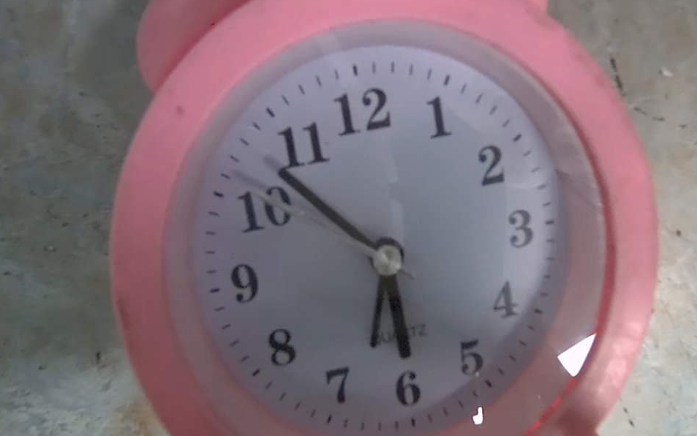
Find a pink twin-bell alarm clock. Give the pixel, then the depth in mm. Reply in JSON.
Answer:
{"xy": [382, 233], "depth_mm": 103}

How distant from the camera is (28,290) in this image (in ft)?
0.44

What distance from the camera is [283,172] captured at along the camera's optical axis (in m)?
0.10

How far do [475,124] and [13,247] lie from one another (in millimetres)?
118

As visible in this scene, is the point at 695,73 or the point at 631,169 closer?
the point at 631,169

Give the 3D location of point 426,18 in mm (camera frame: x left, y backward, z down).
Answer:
(-15, -92, -36)

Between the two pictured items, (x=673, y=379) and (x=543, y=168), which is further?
(x=673, y=379)

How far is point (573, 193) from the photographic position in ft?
0.33

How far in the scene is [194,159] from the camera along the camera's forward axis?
0.10 metres

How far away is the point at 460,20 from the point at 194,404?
88 mm

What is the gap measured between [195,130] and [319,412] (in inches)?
2.36

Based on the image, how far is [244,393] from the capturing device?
106 millimetres

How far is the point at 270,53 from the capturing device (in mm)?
94

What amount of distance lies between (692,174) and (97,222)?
0.16 meters

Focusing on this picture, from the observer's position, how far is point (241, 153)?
0.328ft

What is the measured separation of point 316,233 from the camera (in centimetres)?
10.3

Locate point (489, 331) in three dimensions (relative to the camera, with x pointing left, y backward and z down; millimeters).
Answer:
(-31, -105, 23)
